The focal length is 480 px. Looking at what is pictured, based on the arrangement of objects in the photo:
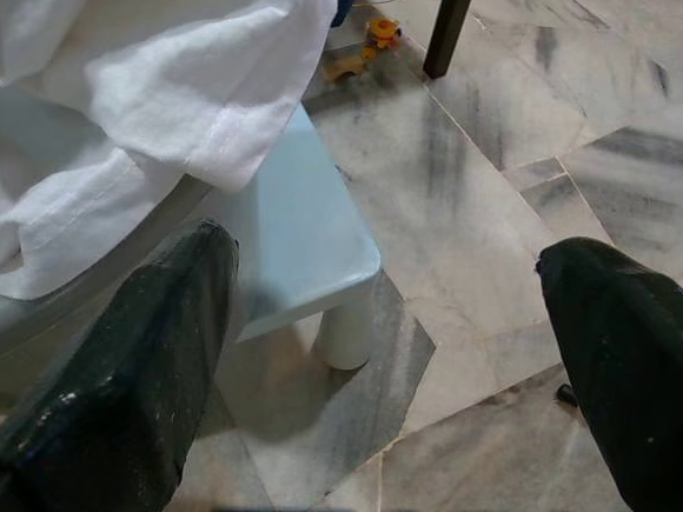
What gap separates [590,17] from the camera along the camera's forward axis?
1157 mm

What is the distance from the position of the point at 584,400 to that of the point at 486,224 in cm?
80.1

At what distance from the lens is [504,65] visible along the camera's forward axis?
1042 millimetres

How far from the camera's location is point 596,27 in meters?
1.139

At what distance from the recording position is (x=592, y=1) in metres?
1.187

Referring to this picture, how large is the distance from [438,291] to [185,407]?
73.5 centimetres

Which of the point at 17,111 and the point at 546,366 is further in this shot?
the point at 546,366

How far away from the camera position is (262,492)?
636 millimetres

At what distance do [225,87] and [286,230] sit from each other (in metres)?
0.333

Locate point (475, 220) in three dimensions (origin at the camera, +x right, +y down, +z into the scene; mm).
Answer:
(239, -63, 853)

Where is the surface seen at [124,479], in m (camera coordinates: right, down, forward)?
(-0.028, 0.029, 0.063)

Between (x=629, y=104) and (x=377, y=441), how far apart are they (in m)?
0.901

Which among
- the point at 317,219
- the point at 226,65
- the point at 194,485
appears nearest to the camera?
the point at 226,65

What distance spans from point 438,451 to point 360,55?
0.771 metres

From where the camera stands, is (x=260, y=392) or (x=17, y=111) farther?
(x=260, y=392)

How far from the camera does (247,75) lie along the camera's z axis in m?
0.145

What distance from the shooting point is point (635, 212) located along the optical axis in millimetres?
897

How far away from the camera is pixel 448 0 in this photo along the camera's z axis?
0.859 m

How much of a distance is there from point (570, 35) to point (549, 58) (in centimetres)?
11.4

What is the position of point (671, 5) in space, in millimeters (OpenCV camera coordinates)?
(859, -653, 1213)

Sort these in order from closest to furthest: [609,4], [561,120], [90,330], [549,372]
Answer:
[90,330] < [549,372] < [561,120] < [609,4]

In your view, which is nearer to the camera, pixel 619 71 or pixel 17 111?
pixel 17 111

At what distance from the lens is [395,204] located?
2.785 ft
